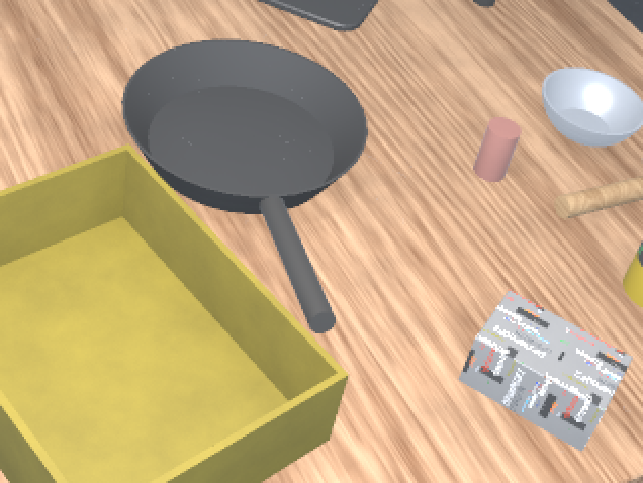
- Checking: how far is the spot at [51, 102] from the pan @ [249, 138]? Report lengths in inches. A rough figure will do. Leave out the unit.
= 8
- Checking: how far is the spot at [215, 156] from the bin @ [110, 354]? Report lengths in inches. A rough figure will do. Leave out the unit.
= 10
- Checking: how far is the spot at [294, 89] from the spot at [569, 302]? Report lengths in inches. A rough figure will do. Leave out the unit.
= 14
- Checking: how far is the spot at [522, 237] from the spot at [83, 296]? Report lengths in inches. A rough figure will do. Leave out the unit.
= 17
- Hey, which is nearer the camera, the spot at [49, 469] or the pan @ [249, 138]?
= spot at [49, 469]
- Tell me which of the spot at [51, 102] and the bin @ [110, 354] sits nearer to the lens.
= bin @ [110, 354]
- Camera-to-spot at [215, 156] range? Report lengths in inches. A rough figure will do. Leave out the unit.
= 43
